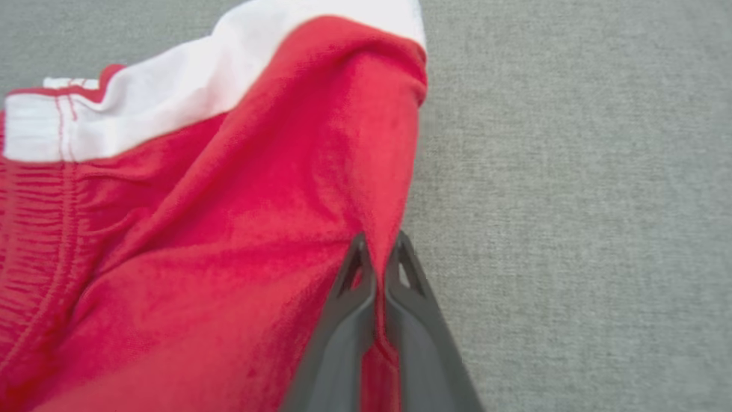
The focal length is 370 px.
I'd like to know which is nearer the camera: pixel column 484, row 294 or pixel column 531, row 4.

Pixel column 484, row 294

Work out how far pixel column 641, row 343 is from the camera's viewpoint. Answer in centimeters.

11.4 cm

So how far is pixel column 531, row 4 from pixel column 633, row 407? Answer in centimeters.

17.5 cm

